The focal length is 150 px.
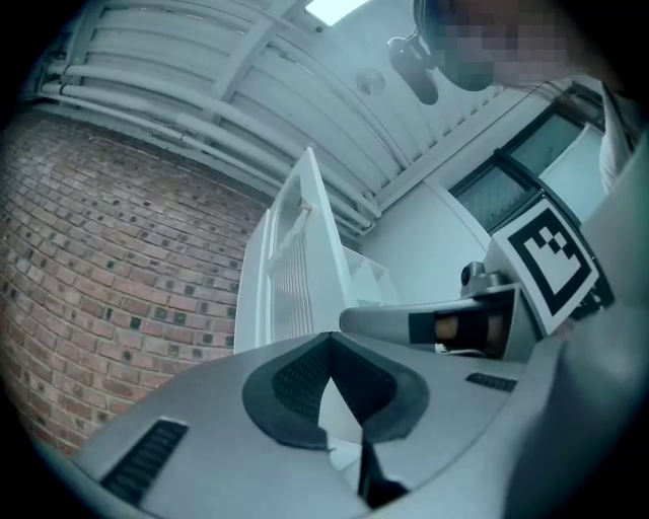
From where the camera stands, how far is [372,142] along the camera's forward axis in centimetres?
126.0

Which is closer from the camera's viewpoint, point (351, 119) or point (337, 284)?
point (337, 284)

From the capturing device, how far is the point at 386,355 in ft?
0.226

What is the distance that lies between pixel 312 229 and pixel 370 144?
157.6 cm

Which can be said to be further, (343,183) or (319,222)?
(343,183)

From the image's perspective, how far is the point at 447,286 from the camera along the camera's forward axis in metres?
1.040

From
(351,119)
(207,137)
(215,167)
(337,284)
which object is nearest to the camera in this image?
(337,284)

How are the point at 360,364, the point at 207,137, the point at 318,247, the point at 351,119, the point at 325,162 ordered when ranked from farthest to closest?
the point at 325,162 → the point at 351,119 → the point at 207,137 → the point at 318,247 → the point at 360,364

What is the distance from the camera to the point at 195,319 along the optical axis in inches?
17.50

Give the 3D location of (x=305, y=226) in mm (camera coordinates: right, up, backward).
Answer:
(-34, 51, -243)

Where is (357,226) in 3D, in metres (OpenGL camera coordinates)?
(0.341, 0.349, -1.649)

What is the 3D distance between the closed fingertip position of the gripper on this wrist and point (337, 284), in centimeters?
5.6

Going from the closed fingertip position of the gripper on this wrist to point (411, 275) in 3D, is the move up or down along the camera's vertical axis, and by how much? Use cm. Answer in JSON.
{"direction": "down", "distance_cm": 10.6}

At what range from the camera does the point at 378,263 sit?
5.332 ft

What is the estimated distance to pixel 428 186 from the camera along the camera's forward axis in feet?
4.509

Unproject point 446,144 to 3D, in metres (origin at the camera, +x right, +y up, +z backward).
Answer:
(1.299, 1.233, -1.169)

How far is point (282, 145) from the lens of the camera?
86.0 centimetres

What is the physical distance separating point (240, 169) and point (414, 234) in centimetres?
164.1

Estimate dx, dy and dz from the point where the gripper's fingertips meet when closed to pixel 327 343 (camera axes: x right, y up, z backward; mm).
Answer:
(-8, -5, 12)

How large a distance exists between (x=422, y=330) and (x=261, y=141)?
157.4 centimetres

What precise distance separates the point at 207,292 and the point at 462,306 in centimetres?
73.9

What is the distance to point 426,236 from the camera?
1290mm

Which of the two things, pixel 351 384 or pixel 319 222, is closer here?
pixel 351 384

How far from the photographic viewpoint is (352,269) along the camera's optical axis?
1.043m

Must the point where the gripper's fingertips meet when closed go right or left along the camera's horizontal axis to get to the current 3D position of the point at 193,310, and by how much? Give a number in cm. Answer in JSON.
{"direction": "left", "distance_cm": 51.2}

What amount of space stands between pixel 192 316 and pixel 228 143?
3.366ft

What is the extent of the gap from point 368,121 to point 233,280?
1636 millimetres
